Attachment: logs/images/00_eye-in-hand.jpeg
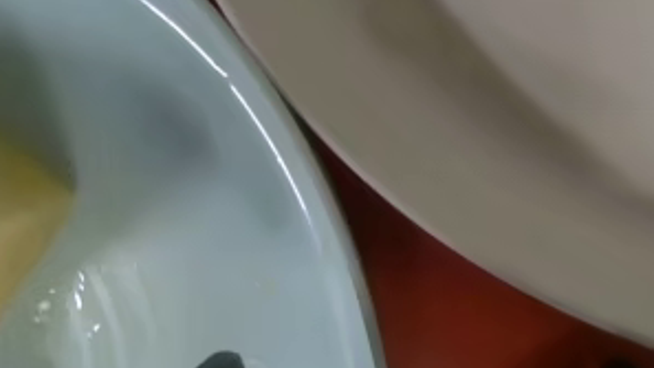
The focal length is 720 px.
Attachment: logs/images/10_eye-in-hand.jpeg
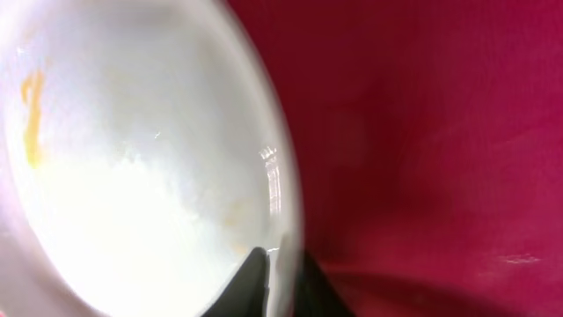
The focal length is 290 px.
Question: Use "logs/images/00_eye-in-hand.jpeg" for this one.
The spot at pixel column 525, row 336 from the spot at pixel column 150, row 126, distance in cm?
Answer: distance from the spot at pixel column 525, row 336 to the spot at pixel column 150, row 126 is roughly 6.9cm

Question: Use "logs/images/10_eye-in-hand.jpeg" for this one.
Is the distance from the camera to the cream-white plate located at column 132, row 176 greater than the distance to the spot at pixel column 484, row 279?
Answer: Yep.

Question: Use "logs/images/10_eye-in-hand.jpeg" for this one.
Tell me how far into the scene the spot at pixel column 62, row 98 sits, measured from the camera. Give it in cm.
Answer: The spot at pixel column 62, row 98 lies at roughly 13.5cm from the camera.

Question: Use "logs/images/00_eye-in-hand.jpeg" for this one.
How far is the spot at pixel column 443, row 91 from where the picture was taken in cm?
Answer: By my estimate, the spot at pixel column 443, row 91 is 10.2cm from the camera.

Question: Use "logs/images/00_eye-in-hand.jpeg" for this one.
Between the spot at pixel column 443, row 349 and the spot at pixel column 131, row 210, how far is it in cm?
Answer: The spot at pixel column 443, row 349 lies at a distance from the spot at pixel column 131, row 210 of about 5.7cm.

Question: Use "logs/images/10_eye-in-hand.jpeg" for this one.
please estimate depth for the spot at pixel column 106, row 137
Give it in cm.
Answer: The camera depth at the spot at pixel column 106, row 137 is 13.0cm.

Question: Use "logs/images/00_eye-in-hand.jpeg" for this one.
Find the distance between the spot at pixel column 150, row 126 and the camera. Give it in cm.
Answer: The spot at pixel column 150, row 126 has a depth from the camera of 11.9cm.

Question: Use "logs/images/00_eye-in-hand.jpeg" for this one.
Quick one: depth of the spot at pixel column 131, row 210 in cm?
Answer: The camera sees the spot at pixel column 131, row 210 at a depth of 12.6cm.

